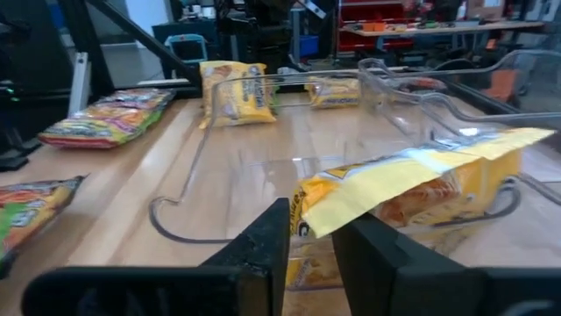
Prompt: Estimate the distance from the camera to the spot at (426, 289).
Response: 47mm

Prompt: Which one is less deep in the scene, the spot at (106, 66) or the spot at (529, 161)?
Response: the spot at (529, 161)

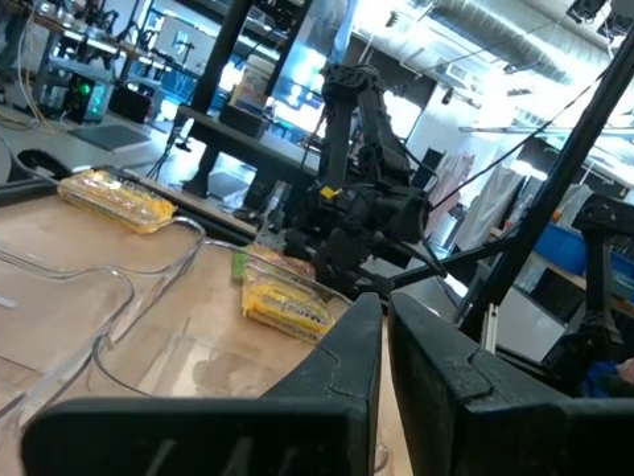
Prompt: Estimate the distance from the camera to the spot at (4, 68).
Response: 3891mm

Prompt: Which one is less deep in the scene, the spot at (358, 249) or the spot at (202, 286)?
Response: the spot at (202, 286)

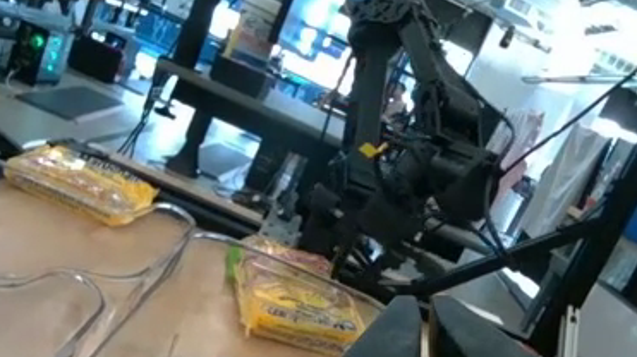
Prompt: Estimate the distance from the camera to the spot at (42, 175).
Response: 636mm

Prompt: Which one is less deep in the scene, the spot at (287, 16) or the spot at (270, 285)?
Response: the spot at (270, 285)

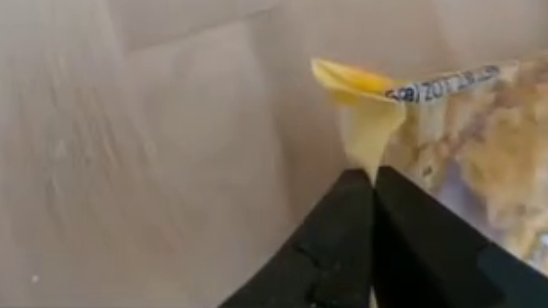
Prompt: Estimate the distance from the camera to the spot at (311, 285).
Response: 65mm

